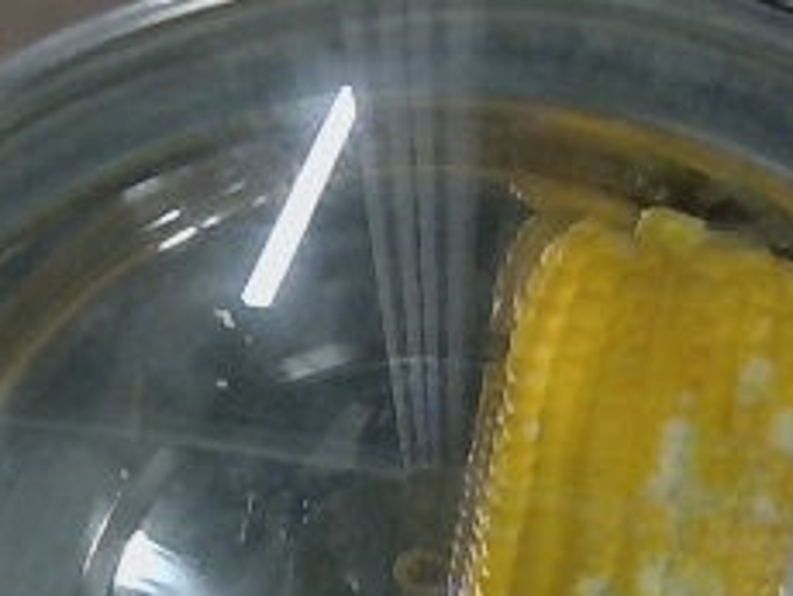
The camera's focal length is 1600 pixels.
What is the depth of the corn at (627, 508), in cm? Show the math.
Actual size ≈ 5.2 cm
Endpoints: (473, 477), (787, 542)
Size in pixels = sqrt((787 - 473)^2 + (542 - 477)^2) = 321 px
Distance = focal length * actual size / size in pixels = 1600 * 5.2 / 321 = 25.9 cm
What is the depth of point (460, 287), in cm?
28.4
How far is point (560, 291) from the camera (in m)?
0.251
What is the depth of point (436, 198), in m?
0.267
